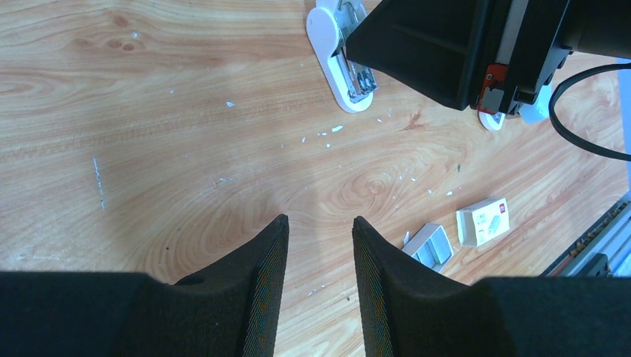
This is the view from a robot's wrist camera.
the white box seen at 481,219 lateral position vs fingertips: right 13.3 cm
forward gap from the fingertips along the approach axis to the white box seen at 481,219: 6.9 cm
